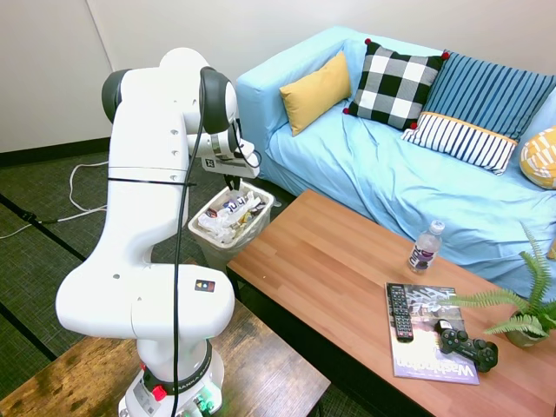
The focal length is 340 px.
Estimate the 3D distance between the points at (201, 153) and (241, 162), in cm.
16.0
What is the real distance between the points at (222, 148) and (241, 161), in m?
0.132
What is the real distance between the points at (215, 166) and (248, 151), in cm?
14.4
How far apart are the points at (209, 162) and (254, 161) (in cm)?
16.3
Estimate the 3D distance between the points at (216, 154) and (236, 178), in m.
0.206
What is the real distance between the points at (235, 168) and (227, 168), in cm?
3.3
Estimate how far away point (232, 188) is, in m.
1.184
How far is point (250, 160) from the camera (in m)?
1.070
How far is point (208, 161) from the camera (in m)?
1.136
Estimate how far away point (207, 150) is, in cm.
93.7
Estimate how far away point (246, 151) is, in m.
1.054
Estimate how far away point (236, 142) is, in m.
0.944
